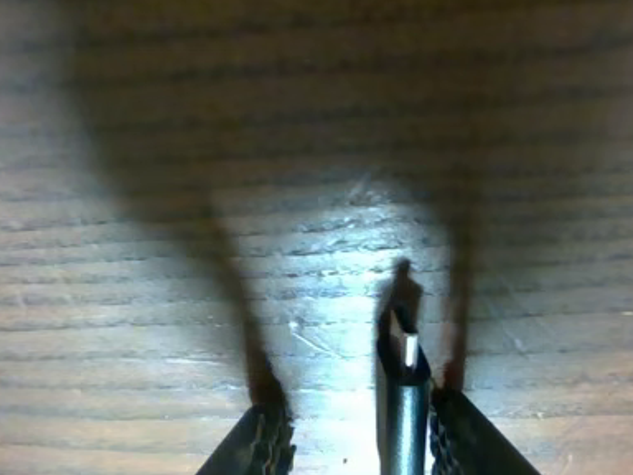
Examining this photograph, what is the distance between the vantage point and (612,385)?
8.8cm

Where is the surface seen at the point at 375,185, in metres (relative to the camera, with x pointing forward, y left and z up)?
(0.065, -0.007, 0.006)

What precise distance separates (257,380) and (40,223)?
0.04 m

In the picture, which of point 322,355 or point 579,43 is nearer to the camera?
point 579,43

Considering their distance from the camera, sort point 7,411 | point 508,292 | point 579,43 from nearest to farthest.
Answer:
point 579,43 < point 508,292 < point 7,411

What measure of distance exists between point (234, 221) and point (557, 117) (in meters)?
0.04

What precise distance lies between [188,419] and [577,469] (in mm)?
78

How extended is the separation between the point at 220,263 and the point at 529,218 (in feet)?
0.14

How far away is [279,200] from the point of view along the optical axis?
6.6 centimetres

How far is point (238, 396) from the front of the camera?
9.2cm

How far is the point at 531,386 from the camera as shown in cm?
8.8

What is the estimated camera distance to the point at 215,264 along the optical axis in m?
0.07

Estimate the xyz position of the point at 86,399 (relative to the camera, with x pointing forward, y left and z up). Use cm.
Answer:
(9.3, 4.0, -2.8)

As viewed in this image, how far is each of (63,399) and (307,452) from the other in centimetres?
4.5

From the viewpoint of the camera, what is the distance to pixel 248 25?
5.4 centimetres

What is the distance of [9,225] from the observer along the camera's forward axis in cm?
7.0

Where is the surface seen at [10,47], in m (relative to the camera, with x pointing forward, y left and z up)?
(0.056, 0.031, 0.019)

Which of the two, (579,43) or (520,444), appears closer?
(579,43)

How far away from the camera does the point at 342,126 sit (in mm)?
60

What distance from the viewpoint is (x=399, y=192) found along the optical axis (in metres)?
0.07

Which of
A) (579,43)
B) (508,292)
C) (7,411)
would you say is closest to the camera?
(579,43)
